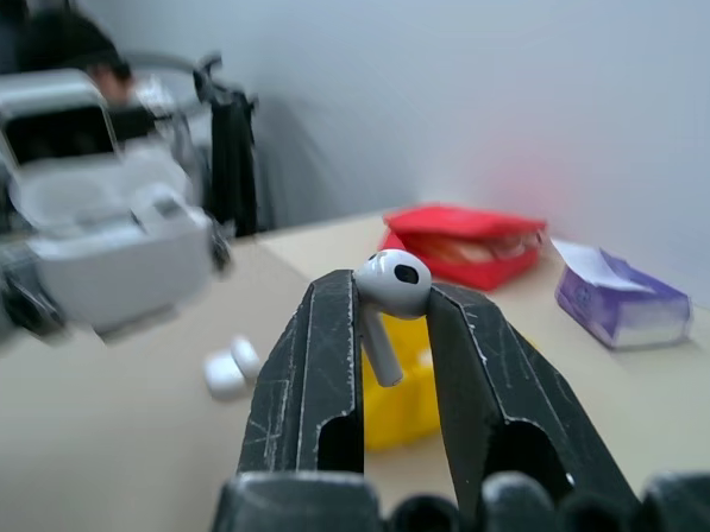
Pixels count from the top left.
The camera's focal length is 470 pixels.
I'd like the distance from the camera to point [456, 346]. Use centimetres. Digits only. 7.5
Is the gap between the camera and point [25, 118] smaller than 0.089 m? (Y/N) N.
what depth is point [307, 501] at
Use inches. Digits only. 1.8
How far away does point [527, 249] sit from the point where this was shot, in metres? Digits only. 0.700
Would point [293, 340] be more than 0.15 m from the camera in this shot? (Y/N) N.
